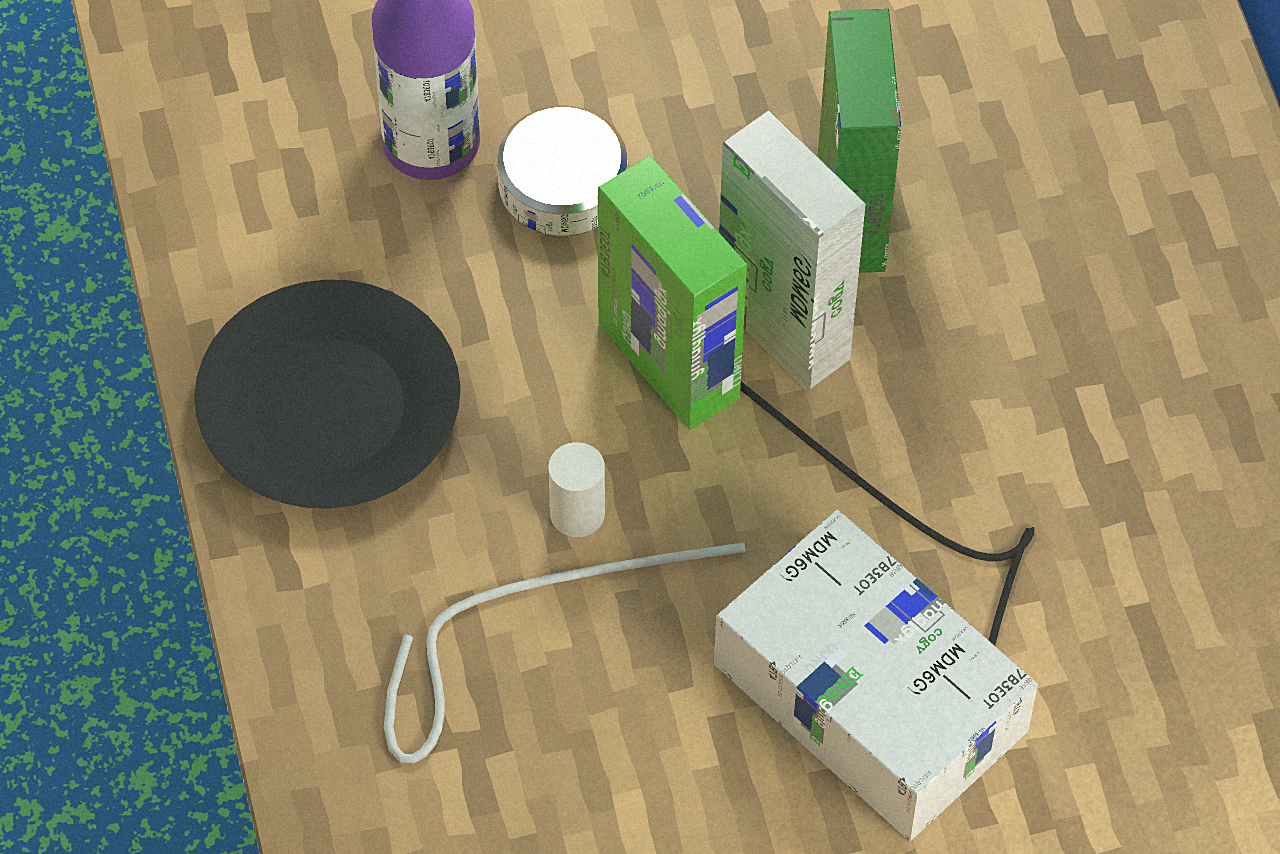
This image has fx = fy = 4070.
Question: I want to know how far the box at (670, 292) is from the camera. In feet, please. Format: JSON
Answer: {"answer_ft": 8.2}

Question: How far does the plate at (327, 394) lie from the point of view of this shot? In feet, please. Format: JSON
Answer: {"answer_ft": 8.5}

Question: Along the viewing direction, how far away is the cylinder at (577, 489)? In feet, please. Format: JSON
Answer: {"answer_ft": 8.2}

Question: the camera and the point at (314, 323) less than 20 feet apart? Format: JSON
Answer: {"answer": true}

